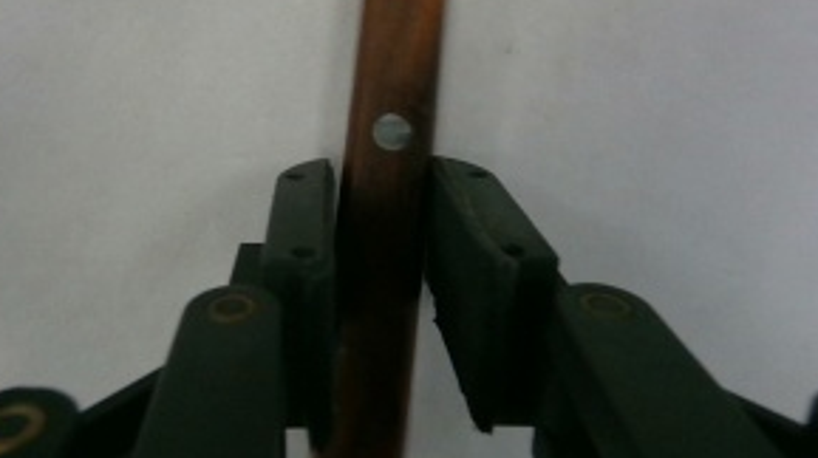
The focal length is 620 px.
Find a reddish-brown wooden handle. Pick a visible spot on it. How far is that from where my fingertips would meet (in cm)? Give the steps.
Where the fingertips would meet: at (386, 202), depth ≈ 11.2 cm
Reddish-brown wooden handle: at (377, 227), depth ≈ 9.0 cm
Ahead = object depth - fingertip depth = 9.0 - 11.2 = -2.2 cm
Right of the fingertips ≈ -0.3 cm
Down from the fingertips ≈ 0.2 cm
Straight-line distance = √(ahead² + right² + down²) = √((-2.2)² + (-0.3)² + 0.2²) = 2.2 cm
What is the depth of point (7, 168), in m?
0.109
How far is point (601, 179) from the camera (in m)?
0.108
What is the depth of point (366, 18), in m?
0.090
